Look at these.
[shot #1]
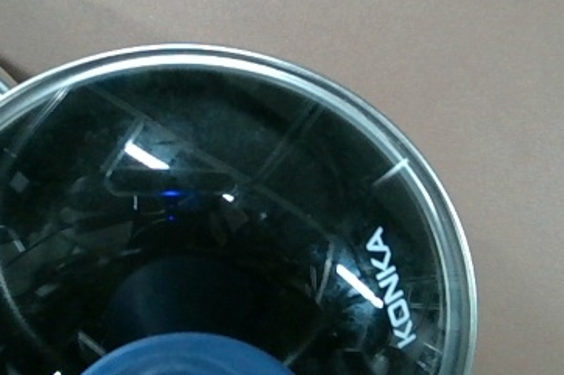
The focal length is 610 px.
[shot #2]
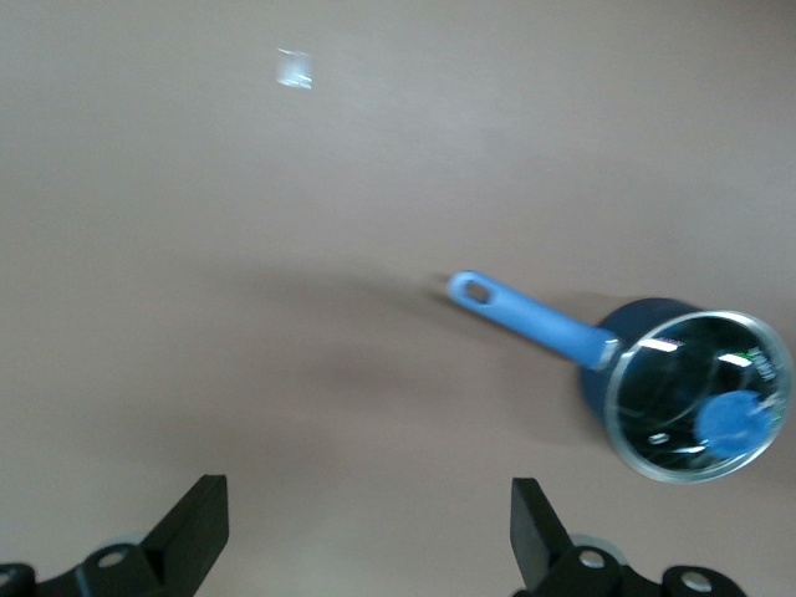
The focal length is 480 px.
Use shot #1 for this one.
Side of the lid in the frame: left.
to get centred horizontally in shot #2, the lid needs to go left.
